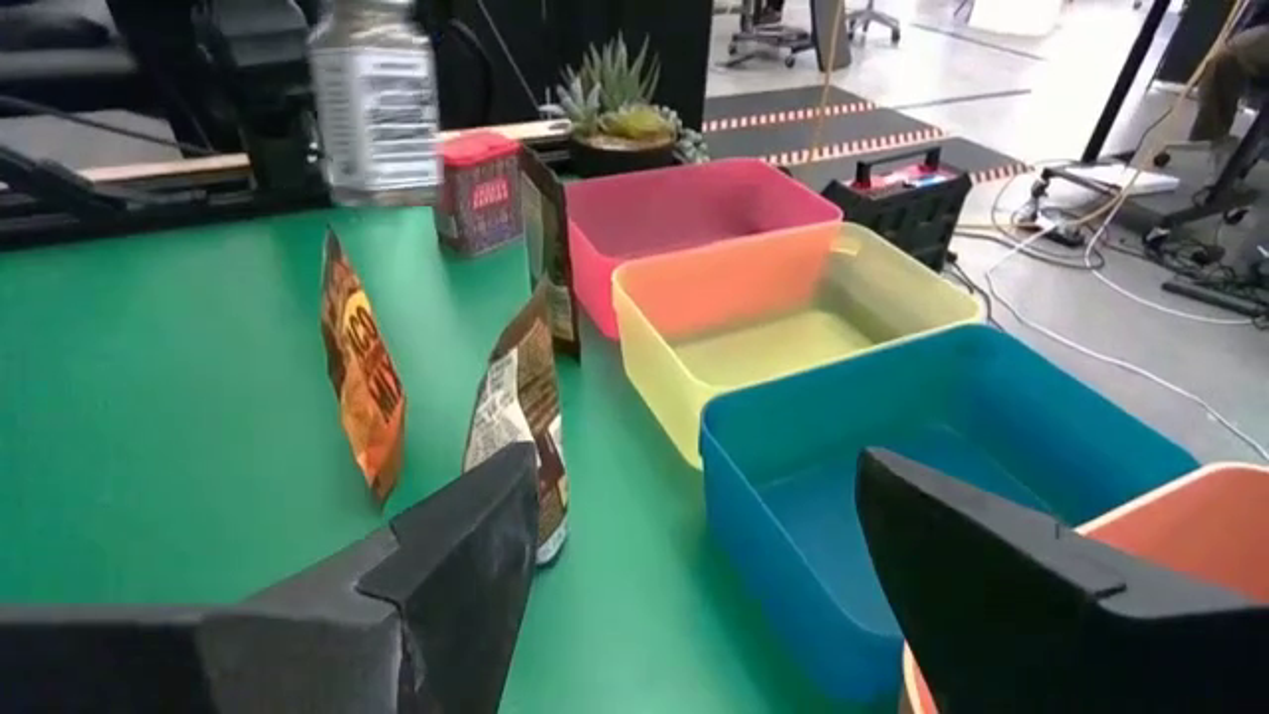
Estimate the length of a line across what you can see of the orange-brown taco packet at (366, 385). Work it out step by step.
Physical size ≈ 12.3 cm
Opposite edges: (327, 239), (394, 486)
Apparent size = √((394 - 327)² + (486 - 239)²) = 256 px
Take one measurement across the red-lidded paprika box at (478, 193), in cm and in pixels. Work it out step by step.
Physical size ≈ 9.2 cm
Opposite edges: (478, 131), (478, 252)
Apparent size = 252 - 131 = 121 px
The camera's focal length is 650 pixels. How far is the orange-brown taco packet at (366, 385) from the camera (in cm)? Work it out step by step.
Distance from the camera = focal length × physical size / apparent size = 650 × 12.3 / 256 = 31.2 cm
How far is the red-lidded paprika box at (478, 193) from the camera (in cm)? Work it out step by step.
Distance from the camera = focal length × physical size / apparent size = 650 × 9.2 / 121 = 49.4 cm
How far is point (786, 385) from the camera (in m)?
0.30
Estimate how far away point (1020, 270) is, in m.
2.27
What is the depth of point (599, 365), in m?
0.41
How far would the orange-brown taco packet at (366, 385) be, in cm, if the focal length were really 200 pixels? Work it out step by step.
Distance from the camera = focal length × physical size / apparent size = 200 × 12.3 / 256 = 9.6 cm
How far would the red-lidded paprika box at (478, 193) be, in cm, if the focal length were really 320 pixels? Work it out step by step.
Distance from the camera = focal length × physical size / apparent size = 320 × 9.2 / 121 = 24.3 cm
